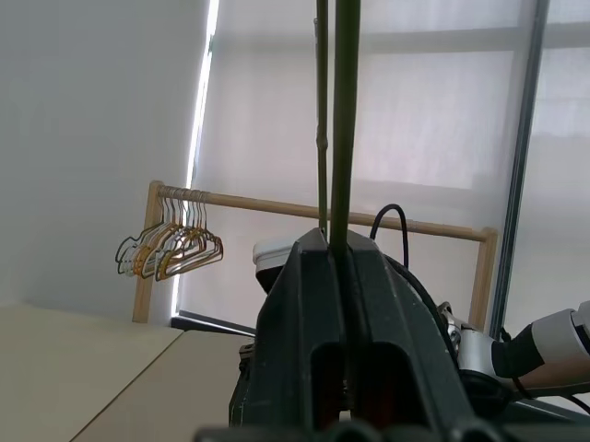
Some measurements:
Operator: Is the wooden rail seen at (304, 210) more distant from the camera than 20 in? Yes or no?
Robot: yes
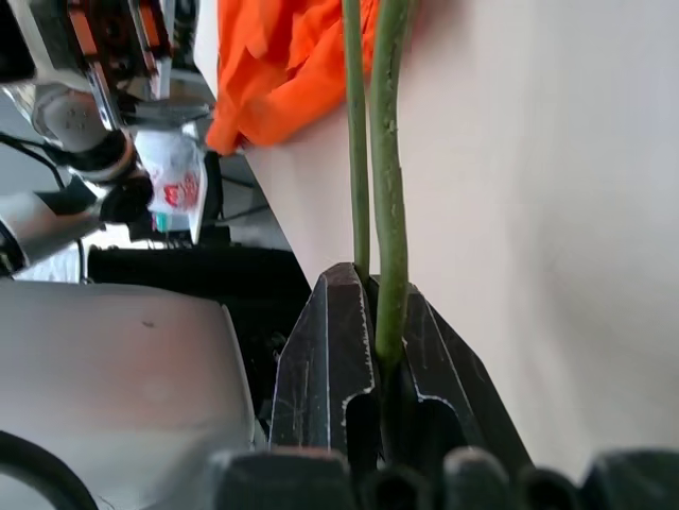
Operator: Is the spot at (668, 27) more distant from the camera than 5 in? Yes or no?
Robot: no
